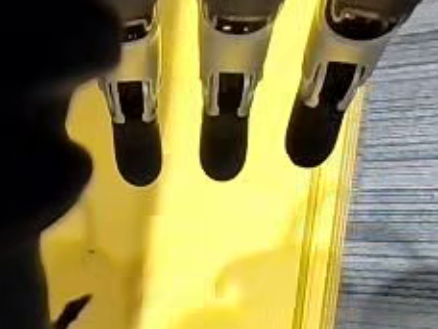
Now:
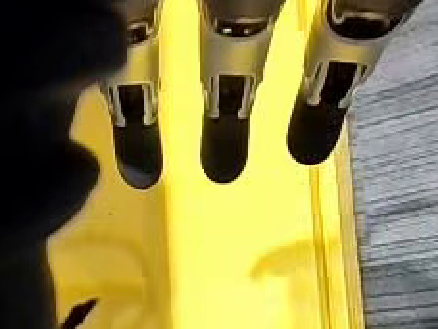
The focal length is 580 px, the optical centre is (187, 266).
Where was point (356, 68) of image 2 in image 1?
on the gripper
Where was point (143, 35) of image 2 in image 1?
on the gripper
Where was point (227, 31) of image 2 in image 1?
on the gripper
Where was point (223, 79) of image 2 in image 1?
on the gripper
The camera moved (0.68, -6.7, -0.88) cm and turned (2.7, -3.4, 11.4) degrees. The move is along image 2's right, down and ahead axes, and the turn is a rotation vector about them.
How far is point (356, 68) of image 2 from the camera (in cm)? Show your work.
Same point in image 1: it moves with the camera, so can't triangulate
Depth ≈ 12.4 cm
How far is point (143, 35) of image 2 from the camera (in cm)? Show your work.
Same point in image 1: it moves with the camera, so can't triangulate
Depth ≈ 10.7 cm
